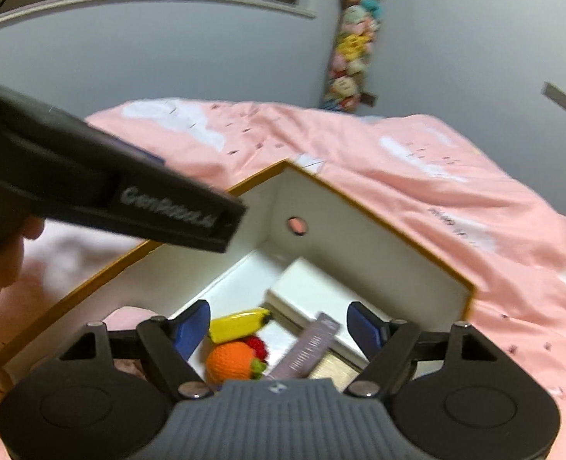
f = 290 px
In this image, the depth of pixel 99,30 is roughly 2.4 ft.
In this image, the depth of pixel 512,142 is roughly 4.1 ft.
In this image, the depth of pixel 338,76 is roughly 5.7 ft.
In this image, the depth of pixel 297,60 is roughly 5.1 ft.
In this image, the depth of pixel 496,143 is roughly 4.4 ft.
In this image, the depth of pixel 235,266 is roughly 1.0 ft.
From the lens, pixel 340,286 is about 0.9 ft away.
